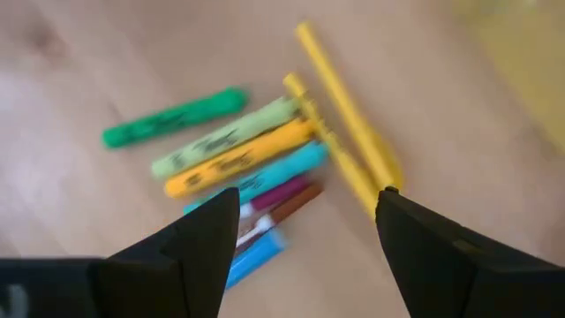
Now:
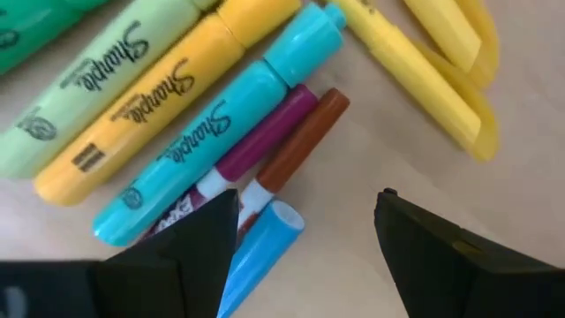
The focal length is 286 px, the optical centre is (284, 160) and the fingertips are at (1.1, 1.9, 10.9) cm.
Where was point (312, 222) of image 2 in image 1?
[292, 247]
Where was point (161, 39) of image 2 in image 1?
[244, 137]
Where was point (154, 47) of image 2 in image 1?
[240, 140]
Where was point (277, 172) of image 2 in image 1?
[279, 212]
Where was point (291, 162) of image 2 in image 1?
[287, 210]
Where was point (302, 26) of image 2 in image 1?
[306, 149]
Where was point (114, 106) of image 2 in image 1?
[214, 159]
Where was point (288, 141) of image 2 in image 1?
[288, 200]
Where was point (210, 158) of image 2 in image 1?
[249, 196]
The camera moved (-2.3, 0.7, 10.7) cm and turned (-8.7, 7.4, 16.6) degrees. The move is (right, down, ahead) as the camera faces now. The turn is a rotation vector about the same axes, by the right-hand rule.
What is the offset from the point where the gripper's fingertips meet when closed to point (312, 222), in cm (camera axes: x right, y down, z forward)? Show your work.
In image 1: (292, 247)
Lens distortion: small
Corrected for the turn = (292, 247) rotated by (8.7, -7.4, -16.6) degrees = (273, 201)
Disparity in x = 273 - 312 = -39 px
Pixels from centre = 273 - 284 = -11 px
Depth = (focal length * move right - pixels from centre * move ahead) / disparity = (286 * (-2.3) - (-11) * 10.7) / (-39) = (-657.8 - (-117.7)) / (-39) = -540.1 / (-39) = 13.8 cm
Right of the camera = (x - centre x) * depth / focal length = (312 - 284) * 13.8 / 286 = 1.4 cm
Down from the camera = (y - centre y) * depth / focal length = (222 - 160) * 13.8 / 286 = 3.0 cm
From the fingertips = (right, down, depth) - fingertips = (1.4, 3.0, 13.8) - (1.1, 1.9, 10.9) = (0.3, 1.1, 2.9) cm
If I closed now, would that point be between the fingertips? no
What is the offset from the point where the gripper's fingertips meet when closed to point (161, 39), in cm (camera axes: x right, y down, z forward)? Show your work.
In image 1: (244, 137)
Lens distortion: small
Corrected for the turn = (244, 137) rotated by (8.7, -7.4, -16.6) degrees = (193, 110)
Disparity in y = 110 - 39 = 71 px
Pixels from centre = 110 - 160 = -50 px
Depth = (focal length * move down - pixels from centre * move ahead) / disparity = (286 * 0.7 - (-50) * 10.7) / 71 = (200.2 - (-535)) / 71 = 735.2 / 71 = 10.4 cm
Right of the camera = (x - centre x) * depth / focal length = (161 - 284) * 10.4 / 286 = -4.5 cm
Down from the camera = (y - centre y) * depth / focal length = (39 - 160) * 10.4 / 286 = -4.4 cm
From the fingertips = (right, down, depth) - fingertips = (-4.5, -4.4, 10.4) - (1.1, 1.9, 10.9) = (-5.6, -6.3, -0.5) cm
If I closed now, would that point be between the fingertips? no
